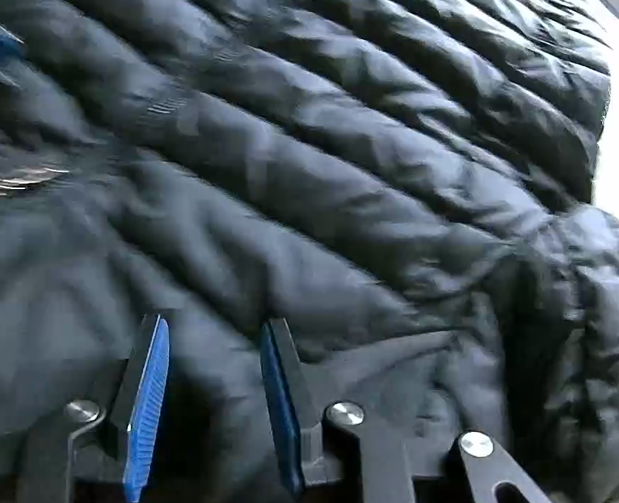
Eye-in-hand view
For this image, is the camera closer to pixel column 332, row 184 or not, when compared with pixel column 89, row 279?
No.

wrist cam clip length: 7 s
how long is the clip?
7 seconds

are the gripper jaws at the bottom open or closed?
Open, nothing between the tips

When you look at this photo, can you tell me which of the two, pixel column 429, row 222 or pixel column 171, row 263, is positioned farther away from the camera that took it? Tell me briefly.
Pixel column 429, row 222 is further away.

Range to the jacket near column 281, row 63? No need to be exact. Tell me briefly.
I'd estimate 172mm.

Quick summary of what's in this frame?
A gripper with blue-padded jaws is over a dark, quilted puffer garment that fills most of the view.

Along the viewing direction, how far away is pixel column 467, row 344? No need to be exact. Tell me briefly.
Looks like 139mm.

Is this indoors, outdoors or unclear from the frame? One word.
Unclear

